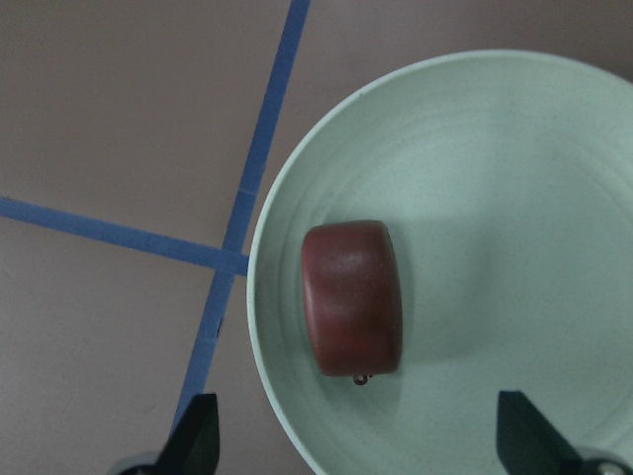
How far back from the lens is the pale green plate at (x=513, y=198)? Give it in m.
0.203 m from the camera.

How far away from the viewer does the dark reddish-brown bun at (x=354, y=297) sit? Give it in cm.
I'd estimate 16.9 cm.

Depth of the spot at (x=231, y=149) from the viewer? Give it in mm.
Somewhere near 226 mm.

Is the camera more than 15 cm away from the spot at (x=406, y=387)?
Yes

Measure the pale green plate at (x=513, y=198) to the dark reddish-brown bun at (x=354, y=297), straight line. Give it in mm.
Best guess: 90 mm.

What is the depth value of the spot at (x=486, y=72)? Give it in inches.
I'd say 7.7 in.

